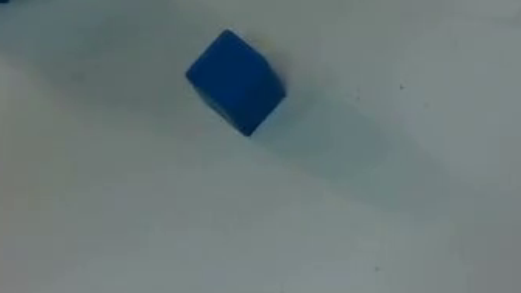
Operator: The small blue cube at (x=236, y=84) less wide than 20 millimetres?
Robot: No.
